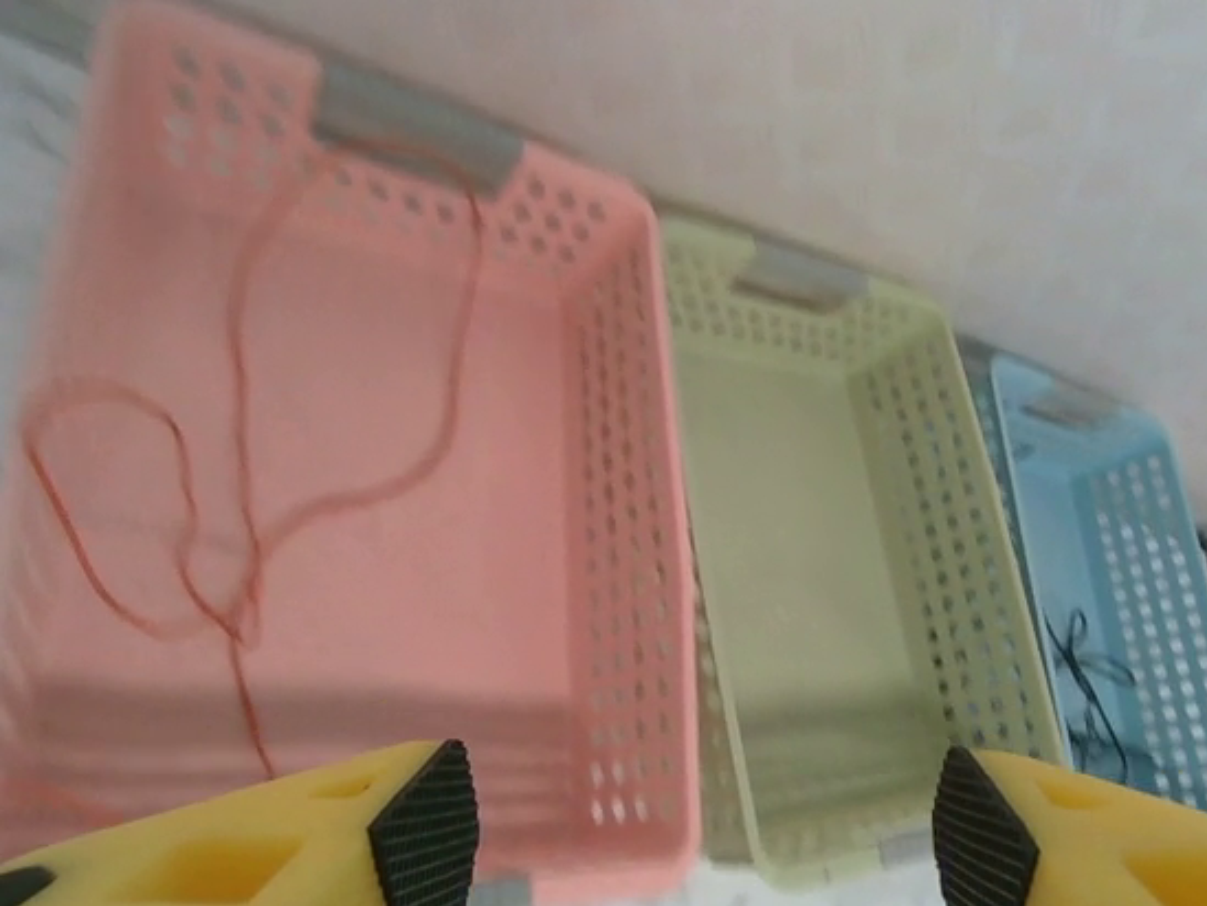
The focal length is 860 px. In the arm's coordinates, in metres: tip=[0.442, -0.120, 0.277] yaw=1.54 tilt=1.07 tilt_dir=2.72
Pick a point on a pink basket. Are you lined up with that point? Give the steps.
Pink basket: pixel (627, 553)
Where the gripper would land, going straight down: (263, 870)
Offset right in the picture ~ 0.106 m
Offset up in the picture ~ 0.128 m
Picture right, in the arm's axes = (cos(yaw), sin(yaw)) = (cos(1.54), sin(1.54)) = (0.031, 1.000)
Picture up, in the arm's axes = (-sin(yaw), cos(yaw)) = (-1.000, 0.031)
Move = offset right * picture right + offset up * picture up = 0.106 * (0.031, 1.000) + 0.128 * (-1.000, 0.031) = (-0.125, 0.110) m
Target = tip + move = (0.442, -0.120) + (-0.125, 0.110) = (0.317, -0.010) m
Length of the move = sqrt((-0.125)**2 + 0.110**2) = 0.167 m
Lined up (within 0.02 m)? 0.167 >= 0.02, so no
